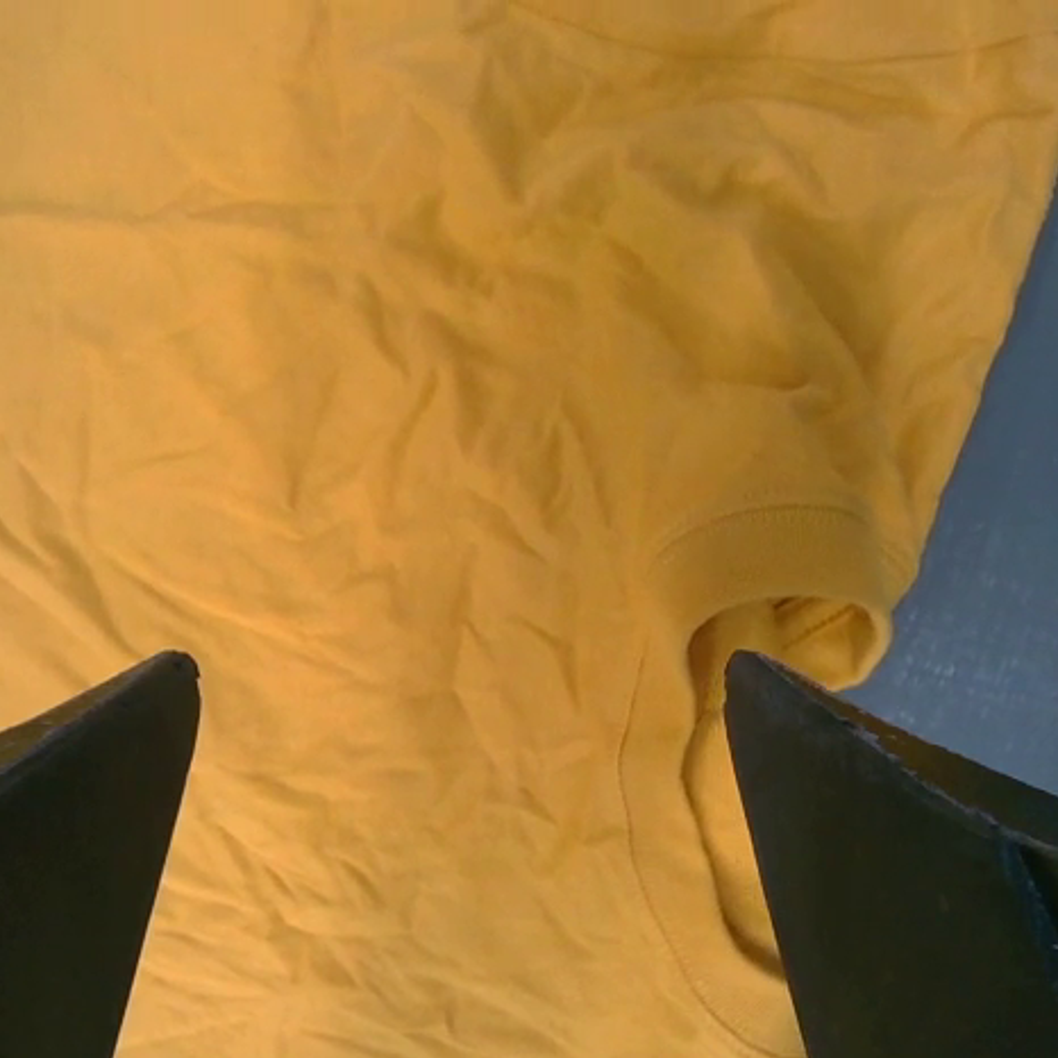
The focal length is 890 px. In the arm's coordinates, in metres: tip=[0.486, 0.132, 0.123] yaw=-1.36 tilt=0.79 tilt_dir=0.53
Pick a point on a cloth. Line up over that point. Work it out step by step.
Cloth: pixel (459, 368)
Going straight down, the gripper lands at: (571, 583)
Offset right in the picture ≈ -0.032 m
Offset up in the picture ≈ 0.057 m
Picture right, in the arm's axes = (cos(yaw), sin(yaw)) = (cos(-1.36), sin(-1.36)) = (0.209, -0.978)
Picture up, in the arm's axes = (-sin(yaw), cos(yaw)) = (0.978, 0.209)
Move = offset right · picture right + offset up · picture up = -0.032 · (0.209, -0.978) + 0.057 · (0.978, 0.209) = (0.049, 0.043) m
Target = tip + move = (0.486, 0.132) + (0.049, 0.043) = (0.535, 0.175) m
Distance to move = √(0.049² + 0.043²) = 0.065 m
Lined up to begin with (within 0.02 m)? 0.065 ≥ 0.02, so no
